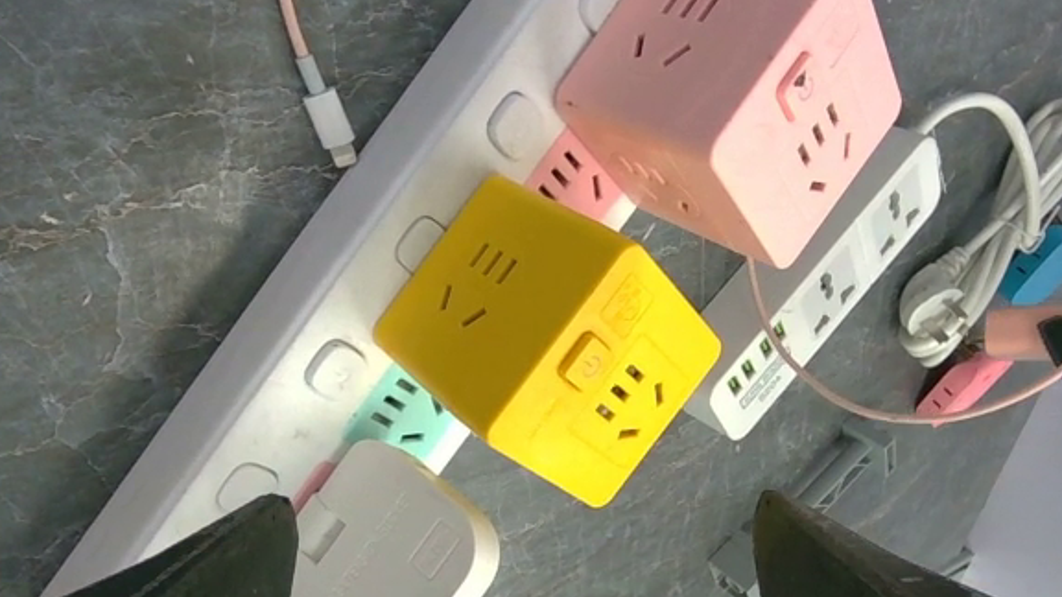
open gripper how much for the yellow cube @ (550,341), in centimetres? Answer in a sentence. A grasp on the yellow cube @ (550,341) requires a jaw opening of about 5.7 cm.
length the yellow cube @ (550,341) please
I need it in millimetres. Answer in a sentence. The estimated length of the yellow cube @ (550,341) is 81 mm.
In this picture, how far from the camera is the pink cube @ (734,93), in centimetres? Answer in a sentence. The pink cube @ (734,93) has a depth from the camera of 18.5 cm.
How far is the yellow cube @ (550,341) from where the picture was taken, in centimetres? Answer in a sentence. The distance from the camera to the yellow cube @ (550,341) is 18.5 cm.
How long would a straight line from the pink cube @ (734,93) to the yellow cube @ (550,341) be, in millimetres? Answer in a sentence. The yellow cube @ (550,341) lies at a distance from the pink cube @ (734,93) of about 72 mm.
